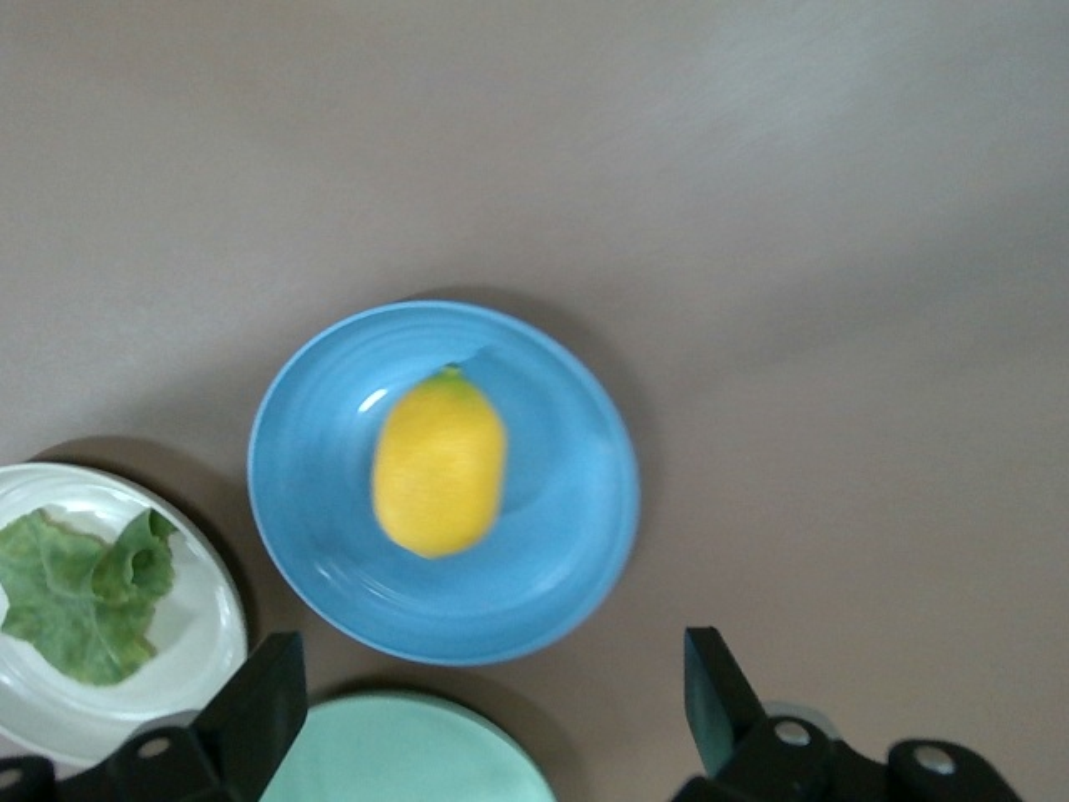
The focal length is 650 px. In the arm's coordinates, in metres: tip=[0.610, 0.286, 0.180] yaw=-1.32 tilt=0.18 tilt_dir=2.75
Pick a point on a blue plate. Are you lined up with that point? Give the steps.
Blue plate: at (491, 602)
Going straight down, the gripper lands at: (551, 430)
Gap right in the picture ≈ -0.034 m
Gap up in the picture ≈ -0.102 m
Picture right, in the arm's axes = (cos(yaw), sin(yaw)) = (cos(-1.32), sin(-1.32)) = (0.248, -0.969)
Picture up, in the arm's axes = (-sin(yaw), cos(yaw)) = (0.969, 0.248)
Move = gap right × picture right + gap up × picture up = -0.034 × (0.248, -0.969) + (-0.102) × (0.969, 0.248) = (-0.107, 0.008) m
New position = tip + move = (0.610, 0.286) + (-0.107, 0.008) = (0.503, 0.294) m
Length of the move = √((-0.107)² + 0.008²) = 0.107 m
Lined up (within 0.02 m)? 0.107 ≥ 0.02, so no
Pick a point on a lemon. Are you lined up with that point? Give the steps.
Lemon: at (440, 451)
Going straight down, the gripper lands at: (551, 430)
Gap right in the picture ≈ -0.048 m
Gap up in the picture ≈ 0.003 m
Picture right, in the arm's axes = (cos(yaw), sin(yaw)) = (cos(-1.32), sin(-1.32)) = (0.248, -0.969)
Picture up, in the arm's axes = (-sin(yaw), cos(yaw)) = (0.969, 0.248)
Move = gap right × picture right + gap up × picture up = -0.048 × (0.248, -0.969) + 0.003 × (0.969, 0.248) = (-0.009, 0.047) m
New position = tip + move = (0.610, 0.286) + (-0.009, 0.047) = (0.601, 0.333) m
Length of the move = √((-0.009)² + 0.047²) = 0.048 m
Lined up (within 0.02 m)? 0.048 ≥ 0.02, so no
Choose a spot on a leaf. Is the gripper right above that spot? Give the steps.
Leaf: at (84, 593)
Going straight down, the gripper lands at: (551, 430)
Gap right in the picture ≈ -0.265 m
Gap up in the picture ≈ -0.096 m
Picture right, in the arm's axes = (cos(yaw), sin(yaw)) = (cos(-1.32), sin(-1.32)) = (0.248, -0.969)
Picture up, in the arm's axes = (-sin(yaw), cos(yaw)) = (0.969, 0.248)
Move = gap right × picture right + gap up × picture up = -0.265 × (0.248, -0.969) + (-0.096) × (0.969, 0.248) = (-0.159, 0.233) m
New position = tip + move = (0.610, 0.286) + (-0.159, 0.233) = (0.451, 0.519) m
Length of the move = √((-0.159)² + 0.233²) = 0.282 m
Lined up (within 0.02 m)? 0.282 ≥ 0.02, so no
